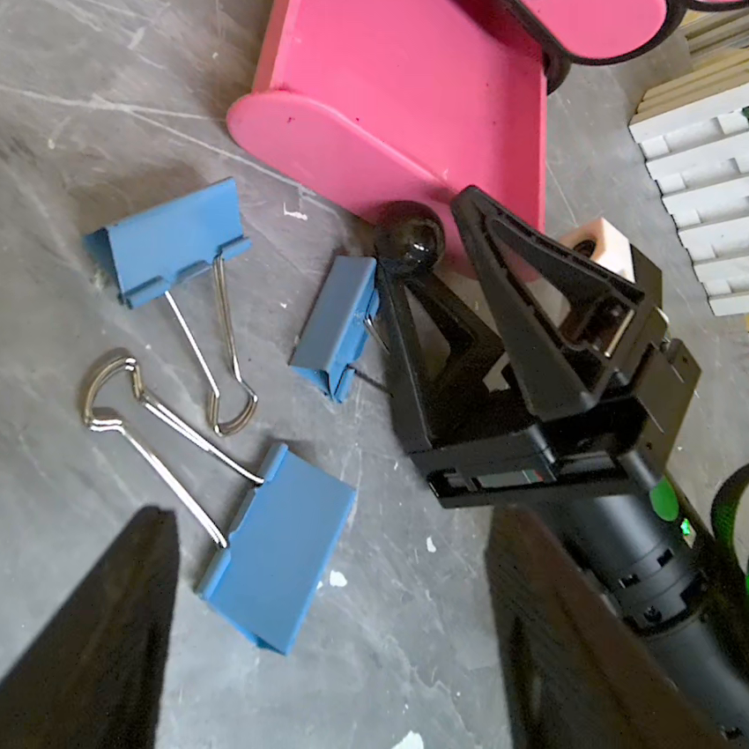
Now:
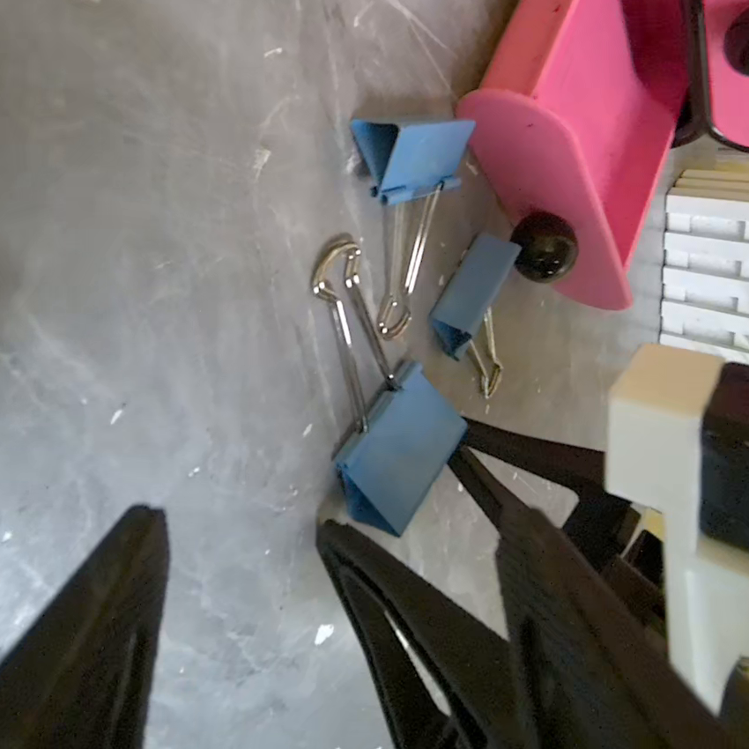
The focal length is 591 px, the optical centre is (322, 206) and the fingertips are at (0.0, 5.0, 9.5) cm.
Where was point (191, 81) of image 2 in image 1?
out of view
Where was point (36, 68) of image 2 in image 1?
out of view
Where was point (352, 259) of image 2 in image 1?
[134, 373]
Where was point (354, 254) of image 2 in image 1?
[132, 367]
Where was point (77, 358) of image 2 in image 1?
out of view
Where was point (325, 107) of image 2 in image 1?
[36, 239]
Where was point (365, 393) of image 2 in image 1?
[212, 503]
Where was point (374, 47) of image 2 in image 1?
[88, 156]
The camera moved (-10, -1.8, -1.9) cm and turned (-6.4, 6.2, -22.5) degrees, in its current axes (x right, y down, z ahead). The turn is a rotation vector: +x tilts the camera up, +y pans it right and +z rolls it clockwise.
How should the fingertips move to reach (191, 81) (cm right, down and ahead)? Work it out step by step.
In image 1: out of view, so can't triangulate
Estimated depth ≈ 14.8 cm
Right of the camera ≈ -3.3 cm
Down from the camera ≈ -2.9 cm
From the fingertips = (right, down, depth) − fingertips = (-3.3, -2.9, 14.8) − (0.0, 5.0, 9.5) = (-3.3, -7.9, 5.3) cm
If I closed now, would that point be between the fingertips? no
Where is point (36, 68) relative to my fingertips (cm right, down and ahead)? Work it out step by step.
In image 1: out of view, so can't triangulate
Estimated depth ≈ 11.9 cm
Right of the camera ≈ -5.8 cm
Down from the camera ≈ -2.6 cm
From the fingertips = (right, down, depth) − fingertips = (-5.8, -2.6, 11.9) − (0.0, 5.0, 9.5) = (-5.8, -7.6, 2.4) cm
If I closed now, would that point be between the fingertips? no
